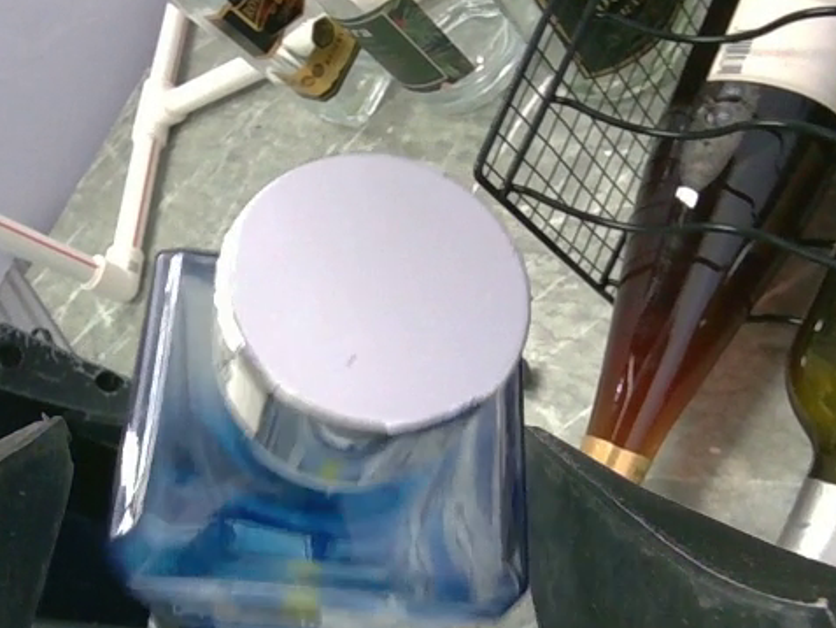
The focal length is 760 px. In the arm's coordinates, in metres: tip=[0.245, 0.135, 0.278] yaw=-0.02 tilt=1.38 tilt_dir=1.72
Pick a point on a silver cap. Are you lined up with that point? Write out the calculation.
Silver cap: pixel (370, 279)
Where the gripper would land if it went straight down: (696, 585)
Offset right in the picture ~ 0.055 m, after correcting for the viewing angle (in raw pixels, the point is left of the landing spot)
Offset up in the picture ~ -0.005 m, after correcting for the viewing angle (in raw pixels, the point is above the landing spot)
Picture right, in the arm's axes = (cos(yaw), sin(yaw)) = (cos(-0.02), sin(-0.02)) = (1.000, -0.020)
Picture up, in the arm's axes = (-sin(yaw), cos(yaw)) = (0.020, 1.000)
Move = offset right * picture right + offset up * picture up = 0.055 * (1.000, -0.020) + (-0.005) * (0.020, 1.000) = (0.055, -0.006) m
Target = tip + move = (0.245, 0.135) + (0.055, -0.006) = (0.300, 0.129) m
Distance to move = sqrt(0.055**2 + (-0.006)**2) = 0.055 m
Lined up (within 0.02 m)? 0.055 >= 0.02, so no
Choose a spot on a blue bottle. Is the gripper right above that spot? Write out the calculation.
Blue bottle: pixel (319, 520)
Where the gripper would land if it went straight down: (696, 585)
Offset right in the picture ~ 0.028 m, after correcting for the viewing angle (in raw pixels, the point is left of the landing spot)
Offset up in the picture ~ -0.023 m, after correcting for the viewing angle (in raw pixels, the point is above the landing spot)
Picture right, in the arm's axes = (cos(yaw), sin(yaw)) = (cos(-0.02), sin(-0.02)) = (1.000, -0.020)
Picture up, in the arm's axes = (-sin(yaw), cos(yaw)) = (0.020, 1.000)
Move = offset right * picture right + offset up * picture up = 0.028 * (1.000, -0.020) + (-0.023) * (0.020, 1.000) = (0.028, -0.024) m
Target = tip + move = (0.245, 0.135) + (0.028, -0.024) = (0.273, 0.111) m
Distance to move = sqrt(0.028**2 + (-0.024)**2) = 0.037 m
Lined up (within 0.02 m)? 0.037 >= 0.02, so no
